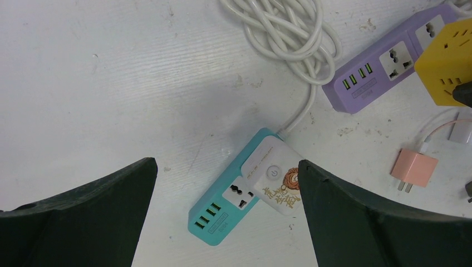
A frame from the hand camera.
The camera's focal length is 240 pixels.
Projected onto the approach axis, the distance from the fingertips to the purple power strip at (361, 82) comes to 14.5 centimeters.
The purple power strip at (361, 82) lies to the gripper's right.
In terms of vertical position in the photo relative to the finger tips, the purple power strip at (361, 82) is further up.
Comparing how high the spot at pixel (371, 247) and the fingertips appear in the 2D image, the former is lower.
